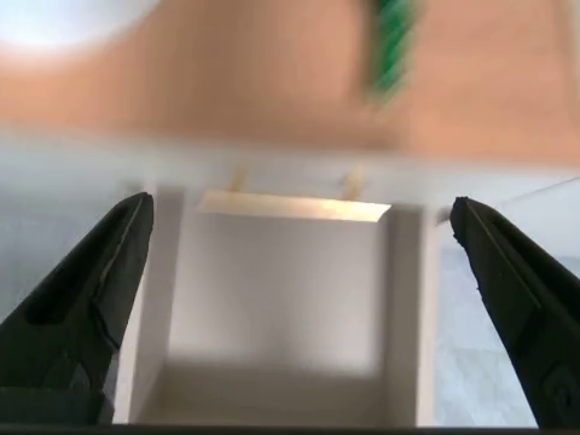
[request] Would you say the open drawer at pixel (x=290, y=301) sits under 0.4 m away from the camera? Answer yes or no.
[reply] no
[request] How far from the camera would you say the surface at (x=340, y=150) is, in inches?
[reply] 8.0 in
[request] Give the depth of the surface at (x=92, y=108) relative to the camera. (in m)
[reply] 0.203 m
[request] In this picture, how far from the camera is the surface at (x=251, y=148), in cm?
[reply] 20.3 cm
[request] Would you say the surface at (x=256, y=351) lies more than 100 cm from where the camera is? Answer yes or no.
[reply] no
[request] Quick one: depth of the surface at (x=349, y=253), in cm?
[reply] 58.3 cm
